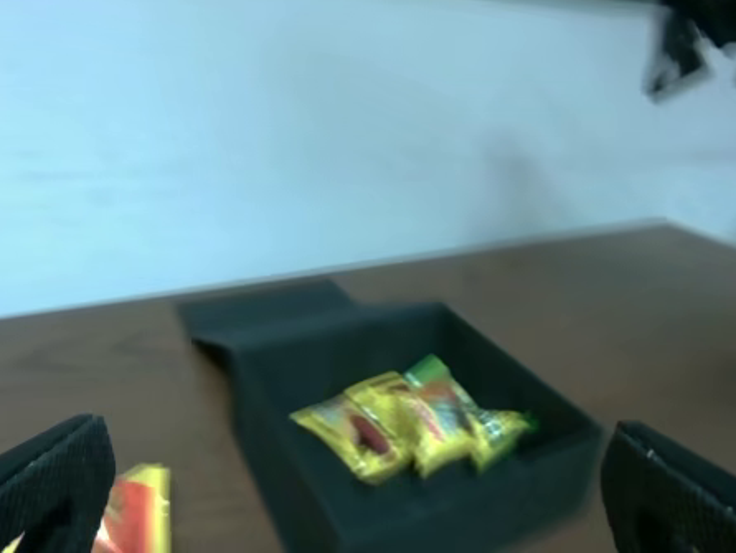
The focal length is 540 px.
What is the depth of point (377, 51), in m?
0.691
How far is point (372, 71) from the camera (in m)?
0.698
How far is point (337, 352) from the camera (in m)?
0.447
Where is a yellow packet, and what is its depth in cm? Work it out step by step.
Location: (373, 453)
Edge pixels: (336, 454), (369, 416)
Apparent span = sqrt((369 - 336)^2 + (454 - 416)^2) = 50 px
Real span ≈ 3.7 cm
Distance = focal length * real span / apparent span = 540 * 3.7 / 50 = 40.0 cm
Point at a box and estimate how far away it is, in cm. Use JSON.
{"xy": [296, 340], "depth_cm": 42.5}
